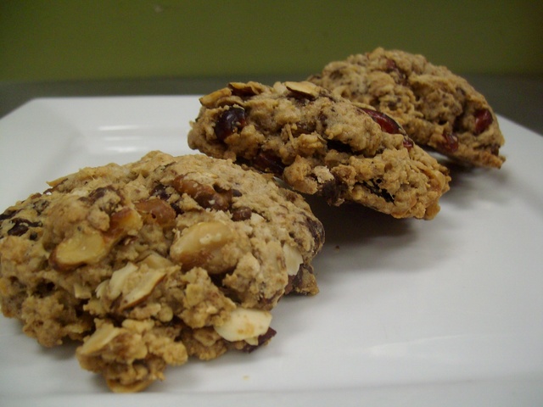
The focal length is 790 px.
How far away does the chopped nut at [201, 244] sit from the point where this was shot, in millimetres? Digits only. 181
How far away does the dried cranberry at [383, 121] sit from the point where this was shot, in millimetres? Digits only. 225
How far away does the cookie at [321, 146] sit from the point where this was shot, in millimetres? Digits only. 212
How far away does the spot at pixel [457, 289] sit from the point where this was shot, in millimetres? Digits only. 211
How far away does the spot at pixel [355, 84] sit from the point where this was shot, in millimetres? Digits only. 257
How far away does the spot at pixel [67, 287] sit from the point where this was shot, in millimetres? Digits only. 180
